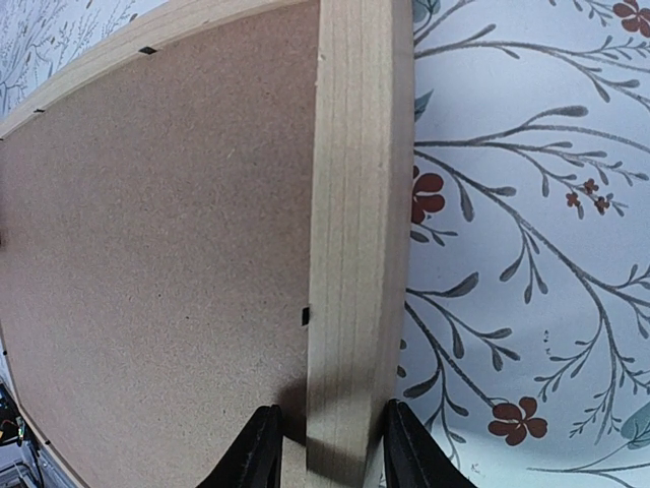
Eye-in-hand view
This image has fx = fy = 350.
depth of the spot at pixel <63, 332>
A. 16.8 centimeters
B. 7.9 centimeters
A.
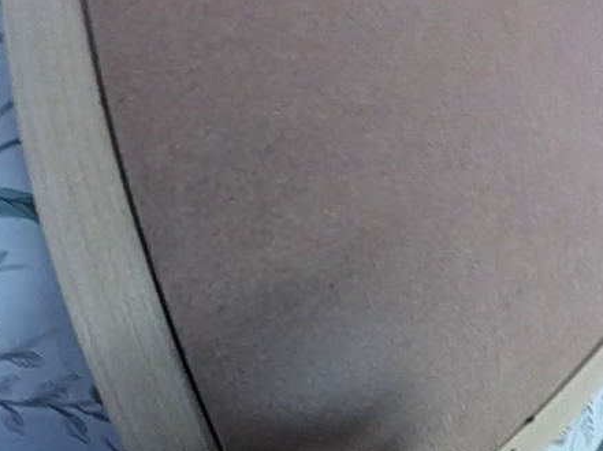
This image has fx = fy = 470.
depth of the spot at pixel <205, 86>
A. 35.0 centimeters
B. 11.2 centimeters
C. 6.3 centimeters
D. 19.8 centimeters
B.
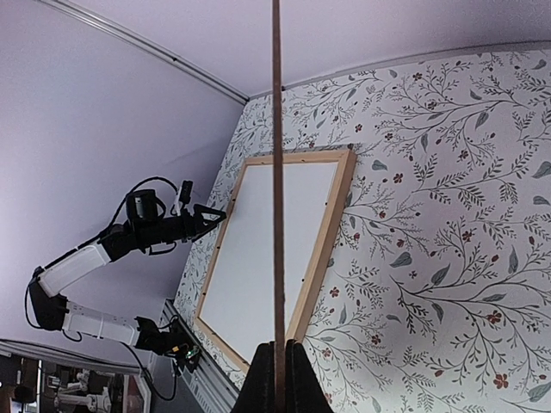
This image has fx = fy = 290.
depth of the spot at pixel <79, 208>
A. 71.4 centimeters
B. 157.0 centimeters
A.
